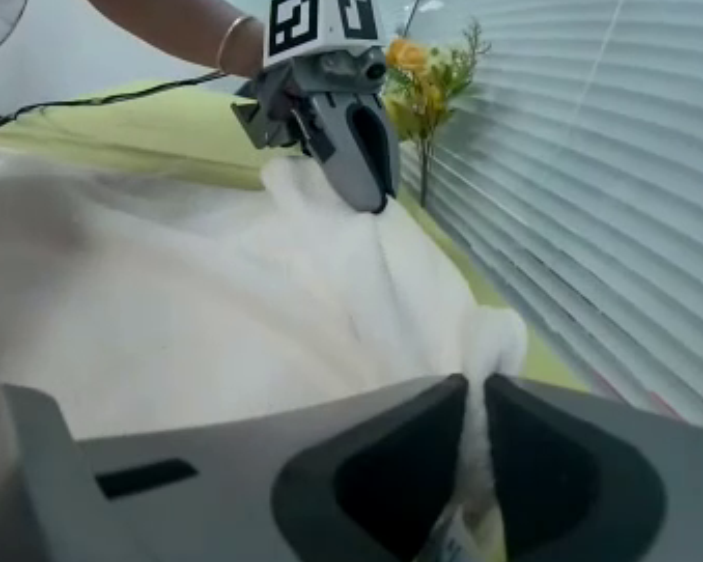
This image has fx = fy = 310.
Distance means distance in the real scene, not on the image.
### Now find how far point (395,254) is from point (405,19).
That's roughly 684 millimeters.

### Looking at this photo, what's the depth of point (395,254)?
I'd estimate 217 millimeters.

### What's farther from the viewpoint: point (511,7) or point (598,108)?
Point (511,7) is deeper.

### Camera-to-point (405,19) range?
I'd estimate 573 millimeters.

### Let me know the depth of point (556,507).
It's roughly 64 millimeters from the lens.

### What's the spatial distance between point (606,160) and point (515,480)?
Roughly 239 millimeters in a straight line.

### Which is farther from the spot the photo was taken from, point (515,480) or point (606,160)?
Point (606,160) is the more distant one.

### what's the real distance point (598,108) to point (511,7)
Straight line: 231 millimeters.

